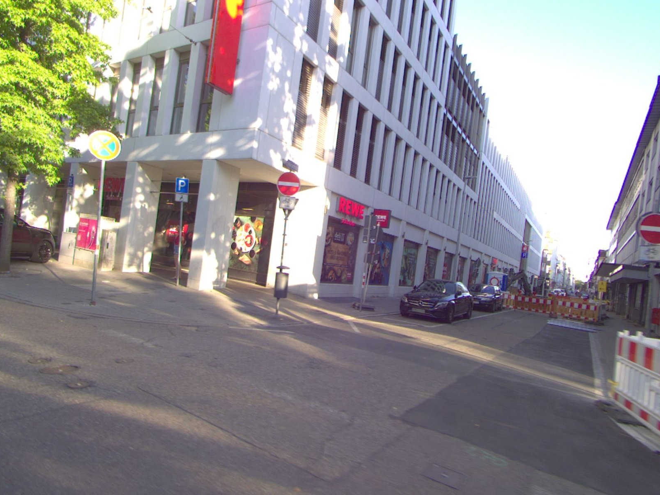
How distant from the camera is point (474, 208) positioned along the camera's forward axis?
3374 centimetres

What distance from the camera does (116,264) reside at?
14.5 meters

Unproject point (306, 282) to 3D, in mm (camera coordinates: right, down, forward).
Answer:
(-825, 1204, 14312)

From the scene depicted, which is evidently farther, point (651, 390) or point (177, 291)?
point (177, 291)

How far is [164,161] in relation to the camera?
13488 millimetres

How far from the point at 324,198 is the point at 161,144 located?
225 inches

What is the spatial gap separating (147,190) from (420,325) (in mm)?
10560

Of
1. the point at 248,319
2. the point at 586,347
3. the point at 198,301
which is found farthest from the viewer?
the point at 586,347

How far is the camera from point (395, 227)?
2044 cm

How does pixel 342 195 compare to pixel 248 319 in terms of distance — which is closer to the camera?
pixel 248 319

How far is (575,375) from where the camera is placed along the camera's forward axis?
8077mm

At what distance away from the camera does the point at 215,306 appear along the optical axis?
10169 millimetres

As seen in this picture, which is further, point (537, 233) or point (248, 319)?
point (537, 233)

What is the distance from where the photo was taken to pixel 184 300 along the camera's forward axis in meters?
10.4

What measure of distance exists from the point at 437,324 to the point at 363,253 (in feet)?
17.5

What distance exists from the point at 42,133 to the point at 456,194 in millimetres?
23991

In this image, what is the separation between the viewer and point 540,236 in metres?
79.3

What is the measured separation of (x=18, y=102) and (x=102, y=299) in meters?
5.97

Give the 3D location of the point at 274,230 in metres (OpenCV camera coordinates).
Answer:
(-2.06, -0.62, 15.25)

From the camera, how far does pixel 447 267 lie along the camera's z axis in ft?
97.0

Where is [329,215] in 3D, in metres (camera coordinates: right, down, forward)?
(0.00, -1.15, 15.29)

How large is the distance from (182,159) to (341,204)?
19.1 feet

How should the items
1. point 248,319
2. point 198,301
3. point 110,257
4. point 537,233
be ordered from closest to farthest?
point 248,319
point 198,301
point 110,257
point 537,233
